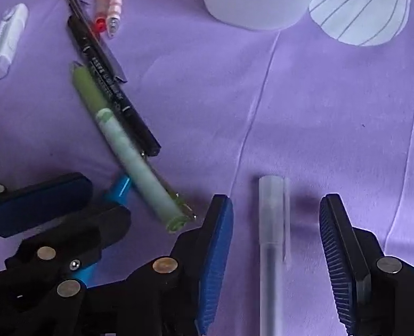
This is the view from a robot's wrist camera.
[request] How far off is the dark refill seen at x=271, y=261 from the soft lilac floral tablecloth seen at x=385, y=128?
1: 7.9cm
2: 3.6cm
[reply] 1
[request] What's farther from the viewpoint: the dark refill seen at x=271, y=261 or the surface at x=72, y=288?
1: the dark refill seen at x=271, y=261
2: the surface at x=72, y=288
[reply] 1
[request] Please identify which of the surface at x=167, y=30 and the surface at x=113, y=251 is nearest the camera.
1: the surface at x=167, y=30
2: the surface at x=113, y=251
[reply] 2
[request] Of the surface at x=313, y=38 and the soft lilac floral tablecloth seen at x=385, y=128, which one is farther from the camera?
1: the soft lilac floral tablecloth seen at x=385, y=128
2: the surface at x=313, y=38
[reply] 2
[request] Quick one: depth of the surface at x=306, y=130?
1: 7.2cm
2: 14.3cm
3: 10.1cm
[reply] 2
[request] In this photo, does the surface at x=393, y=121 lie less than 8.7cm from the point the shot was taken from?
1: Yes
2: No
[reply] 2
